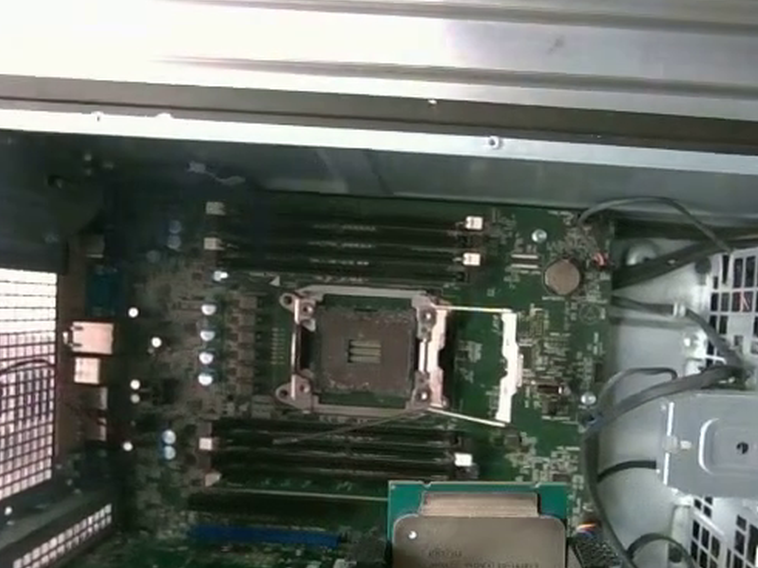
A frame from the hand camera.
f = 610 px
> depth of the cpu socket at [366, 343]
Use inches.
14.3
> narrower than 2.1 inches, the cpu socket at [366, 343]?
Nope
